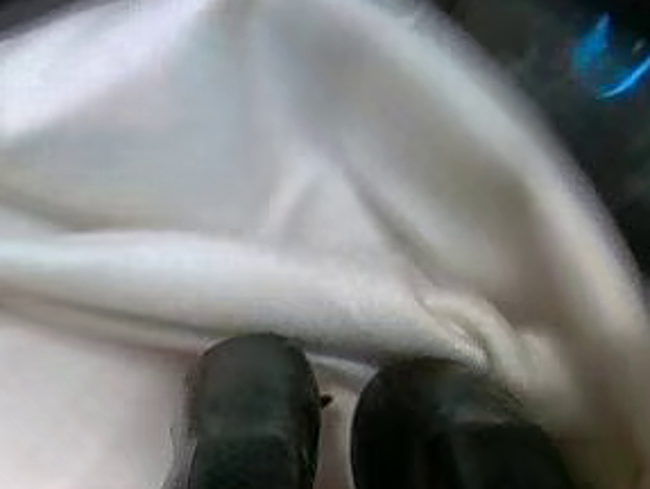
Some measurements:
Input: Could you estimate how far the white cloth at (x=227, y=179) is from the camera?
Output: 113 mm.
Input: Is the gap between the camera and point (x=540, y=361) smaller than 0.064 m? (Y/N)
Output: N.
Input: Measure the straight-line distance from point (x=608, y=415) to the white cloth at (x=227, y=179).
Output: 52 mm.
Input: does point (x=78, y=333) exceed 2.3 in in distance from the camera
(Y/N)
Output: Y.
